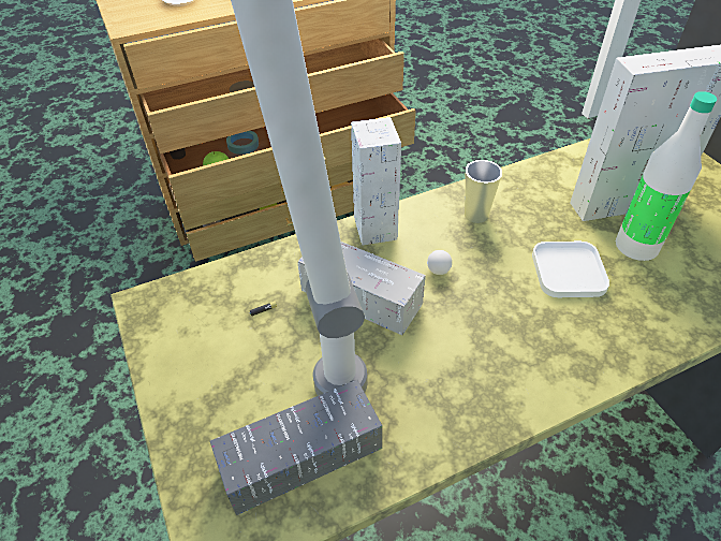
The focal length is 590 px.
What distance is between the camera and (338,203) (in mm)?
2124

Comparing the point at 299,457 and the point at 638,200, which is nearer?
the point at 299,457

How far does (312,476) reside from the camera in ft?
2.54

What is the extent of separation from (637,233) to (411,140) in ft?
3.45

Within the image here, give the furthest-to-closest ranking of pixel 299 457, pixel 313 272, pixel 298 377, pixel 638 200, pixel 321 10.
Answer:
1. pixel 321 10
2. pixel 638 200
3. pixel 298 377
4. pixel 299 457
5. pixel 313 272

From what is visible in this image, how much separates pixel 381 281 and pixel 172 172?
1187 millimetres

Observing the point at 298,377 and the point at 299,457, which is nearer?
the point at 299,457

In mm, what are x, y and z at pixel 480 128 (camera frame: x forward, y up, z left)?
(2558, 614, -517)

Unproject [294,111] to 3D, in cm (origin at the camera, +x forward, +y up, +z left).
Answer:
(50.7, 13.6, 5.6)

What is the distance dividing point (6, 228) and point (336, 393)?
1.90 metres

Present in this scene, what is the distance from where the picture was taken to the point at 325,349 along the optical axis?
787 millimetres

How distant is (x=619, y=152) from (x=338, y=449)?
26.77 inches

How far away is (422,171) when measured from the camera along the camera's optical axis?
2364 mm

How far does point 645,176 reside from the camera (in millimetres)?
953

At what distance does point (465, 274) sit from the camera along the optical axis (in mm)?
1028

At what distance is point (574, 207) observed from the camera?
1.13 meters

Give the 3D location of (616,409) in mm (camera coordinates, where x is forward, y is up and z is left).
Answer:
(1637, -386, -710)

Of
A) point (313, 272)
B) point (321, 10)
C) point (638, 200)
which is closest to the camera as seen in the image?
point (313, 272)

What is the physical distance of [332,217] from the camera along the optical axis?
61.8 centimetres

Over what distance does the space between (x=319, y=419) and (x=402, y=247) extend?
40.4 cm

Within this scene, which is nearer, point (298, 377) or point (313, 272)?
point (313, 272)

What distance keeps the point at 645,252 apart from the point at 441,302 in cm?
37.3

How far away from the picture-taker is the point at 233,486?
2.345 feet
